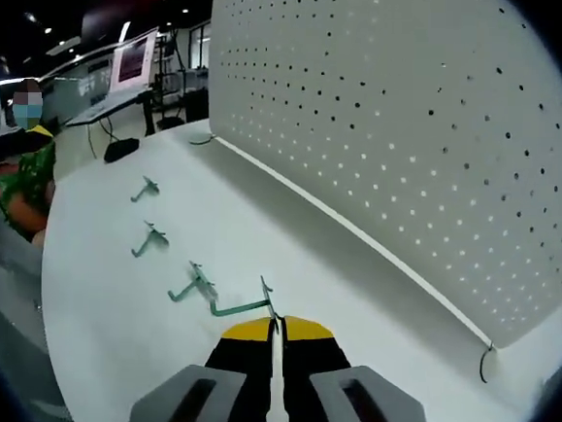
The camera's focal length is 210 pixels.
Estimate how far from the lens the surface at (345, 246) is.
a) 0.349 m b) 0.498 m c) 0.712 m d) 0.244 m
d
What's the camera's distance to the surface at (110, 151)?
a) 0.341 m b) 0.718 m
a
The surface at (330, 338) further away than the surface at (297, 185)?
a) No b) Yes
a
